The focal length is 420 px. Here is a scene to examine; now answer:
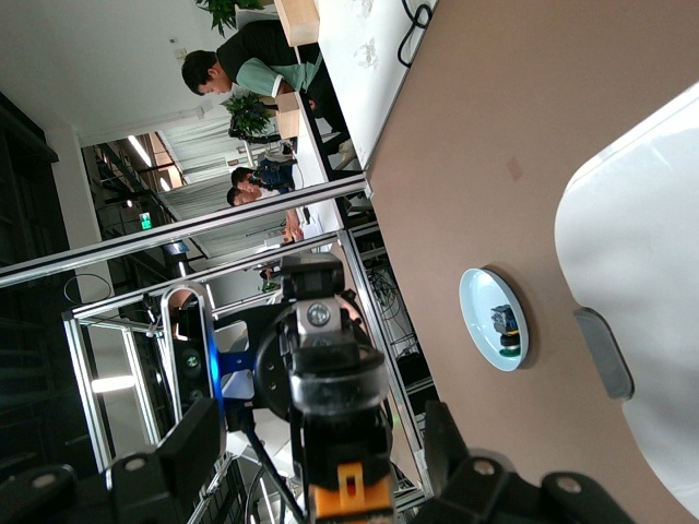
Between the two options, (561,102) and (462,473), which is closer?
(462,473)

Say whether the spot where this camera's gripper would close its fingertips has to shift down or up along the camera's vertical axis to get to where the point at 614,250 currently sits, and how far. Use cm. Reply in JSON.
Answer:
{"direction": "up", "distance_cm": 6.8}

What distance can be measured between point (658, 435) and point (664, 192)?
155 mm

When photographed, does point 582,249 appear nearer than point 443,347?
Yes

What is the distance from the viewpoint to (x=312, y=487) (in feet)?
0.63

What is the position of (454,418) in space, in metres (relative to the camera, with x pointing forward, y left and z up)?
(1.117, -0.272, -0.411)

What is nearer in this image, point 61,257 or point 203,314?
point 203,314

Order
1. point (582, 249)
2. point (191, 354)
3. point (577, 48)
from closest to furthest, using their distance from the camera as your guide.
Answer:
point (582, 249) < point (191, 354) < point (577, 48)

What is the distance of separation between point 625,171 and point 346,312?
0.17 m

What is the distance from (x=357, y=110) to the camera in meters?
1.15

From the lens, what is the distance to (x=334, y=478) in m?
0.19

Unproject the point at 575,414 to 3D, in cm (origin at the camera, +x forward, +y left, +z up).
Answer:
(60.6, -32.2, -21.8)

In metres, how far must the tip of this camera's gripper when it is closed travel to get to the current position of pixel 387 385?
0.05

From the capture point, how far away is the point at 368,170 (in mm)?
1227

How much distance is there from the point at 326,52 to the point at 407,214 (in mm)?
621

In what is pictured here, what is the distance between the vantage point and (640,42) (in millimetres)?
365

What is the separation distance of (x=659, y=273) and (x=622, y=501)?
497 millimetres

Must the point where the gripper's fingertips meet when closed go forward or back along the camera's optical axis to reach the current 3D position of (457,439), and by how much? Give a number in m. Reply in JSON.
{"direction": "back", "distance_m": 0.039}

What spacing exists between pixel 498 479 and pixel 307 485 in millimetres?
115

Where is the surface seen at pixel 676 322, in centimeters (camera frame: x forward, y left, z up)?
(22.9, -17.8, -3.2)

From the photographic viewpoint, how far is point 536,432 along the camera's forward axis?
0.73 metres

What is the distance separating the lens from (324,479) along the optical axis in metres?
0.19

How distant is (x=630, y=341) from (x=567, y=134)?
0.966 feet

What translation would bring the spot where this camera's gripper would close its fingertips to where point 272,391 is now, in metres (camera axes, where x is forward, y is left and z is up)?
(0.140, 0.047, -0.032)

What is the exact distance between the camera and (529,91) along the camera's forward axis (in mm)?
512

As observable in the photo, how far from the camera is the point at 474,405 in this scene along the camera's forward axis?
3.172 feet

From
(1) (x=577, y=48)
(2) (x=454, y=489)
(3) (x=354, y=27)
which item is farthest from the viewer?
(3) (x=354, y=27)
